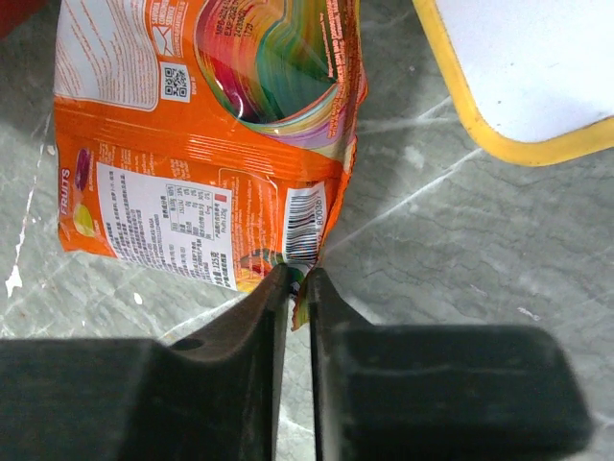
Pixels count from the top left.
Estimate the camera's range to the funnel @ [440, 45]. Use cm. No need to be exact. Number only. Not found.
